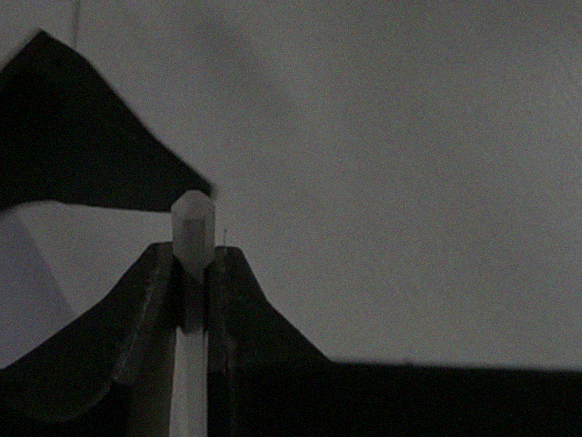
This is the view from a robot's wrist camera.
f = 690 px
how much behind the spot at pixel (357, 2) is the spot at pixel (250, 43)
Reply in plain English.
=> 0.051m more distance.
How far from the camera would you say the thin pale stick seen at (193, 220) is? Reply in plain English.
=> It's 0.129m away.
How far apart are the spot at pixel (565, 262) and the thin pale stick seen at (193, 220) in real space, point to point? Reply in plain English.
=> About 0.222m.
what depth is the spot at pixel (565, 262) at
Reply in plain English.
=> The depth is 0.305m.
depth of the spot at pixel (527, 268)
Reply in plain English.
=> Around 0.318m.
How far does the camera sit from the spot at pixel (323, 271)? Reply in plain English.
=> Around 0.403m.
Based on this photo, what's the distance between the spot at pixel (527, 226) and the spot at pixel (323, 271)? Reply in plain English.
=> Approximately 0.129m.
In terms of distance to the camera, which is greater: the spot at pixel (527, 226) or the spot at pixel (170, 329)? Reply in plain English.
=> The spot at pixel (527, 226), by depth.
